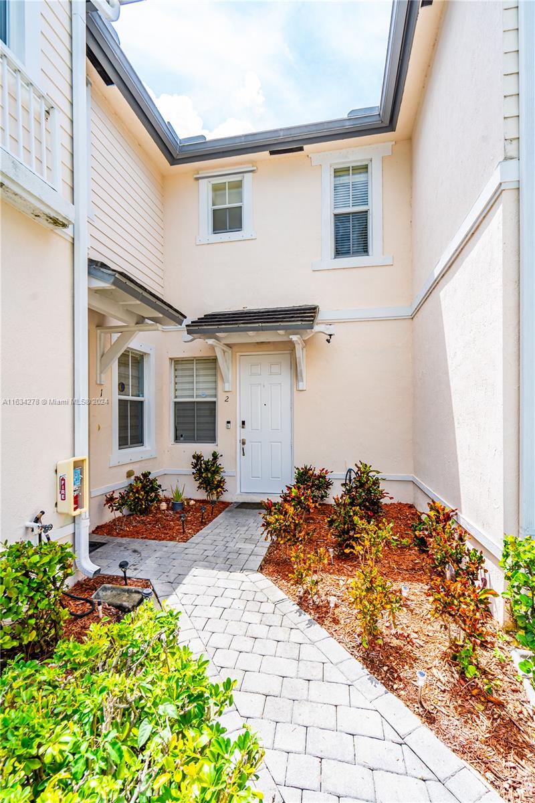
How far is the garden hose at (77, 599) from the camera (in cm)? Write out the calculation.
Endpoints: (62, 594), (95, 604)
True size ≈ 28.4 cm
Apparent size = √((95 − 62)² + (604 − 594)²) = 34 px
Focal length ≈ 350 px
Distance from the camera = focal length × true size / apparent size = 350 × 28.4 / 34 = 292.4 cm
